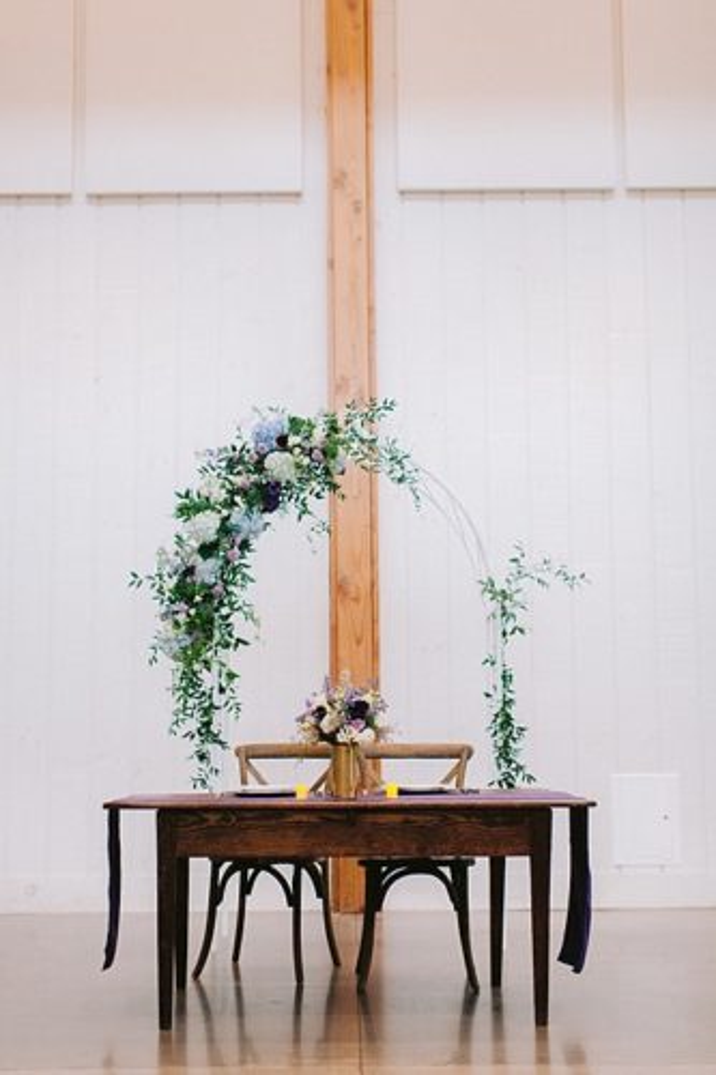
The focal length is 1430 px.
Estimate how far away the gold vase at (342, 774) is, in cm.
434.8
